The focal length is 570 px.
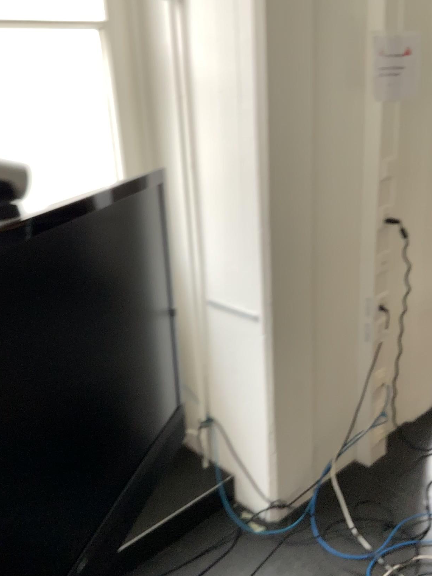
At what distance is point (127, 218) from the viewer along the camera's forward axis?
136 cm

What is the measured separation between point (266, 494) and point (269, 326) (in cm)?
70

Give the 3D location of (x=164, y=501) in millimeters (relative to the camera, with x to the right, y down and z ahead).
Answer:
(-191, 796, 2102)

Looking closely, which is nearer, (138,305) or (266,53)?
(138,305)

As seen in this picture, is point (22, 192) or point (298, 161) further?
point (298, 161)

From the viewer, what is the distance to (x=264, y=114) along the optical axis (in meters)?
1.69

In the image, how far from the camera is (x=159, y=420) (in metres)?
1.61

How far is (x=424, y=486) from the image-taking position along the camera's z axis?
2329 millimetres

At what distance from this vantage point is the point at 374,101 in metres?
1.99

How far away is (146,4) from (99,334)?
4.12ft

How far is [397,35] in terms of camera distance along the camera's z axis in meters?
2.01

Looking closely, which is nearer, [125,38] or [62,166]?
[125,38]

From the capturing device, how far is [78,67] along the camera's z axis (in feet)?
6.91

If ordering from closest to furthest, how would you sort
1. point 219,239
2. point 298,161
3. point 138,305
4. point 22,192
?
point 22,192
point 138,305
point 298,161
point 219,239

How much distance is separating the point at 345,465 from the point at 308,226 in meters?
1.12

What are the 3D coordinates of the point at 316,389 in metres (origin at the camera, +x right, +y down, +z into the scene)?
(0.40, 0.40, 2.25)

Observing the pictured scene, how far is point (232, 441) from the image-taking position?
2224mm

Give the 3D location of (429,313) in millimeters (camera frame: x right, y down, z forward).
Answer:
(1002, 119, 2659)

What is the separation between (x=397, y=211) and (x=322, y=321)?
23.9 inches

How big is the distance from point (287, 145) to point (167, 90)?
47 cm

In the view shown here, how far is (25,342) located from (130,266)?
0.45 m

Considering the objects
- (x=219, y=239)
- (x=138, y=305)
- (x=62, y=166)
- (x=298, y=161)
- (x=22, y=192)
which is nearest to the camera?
(x=22, y=192)

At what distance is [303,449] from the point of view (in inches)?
87.9
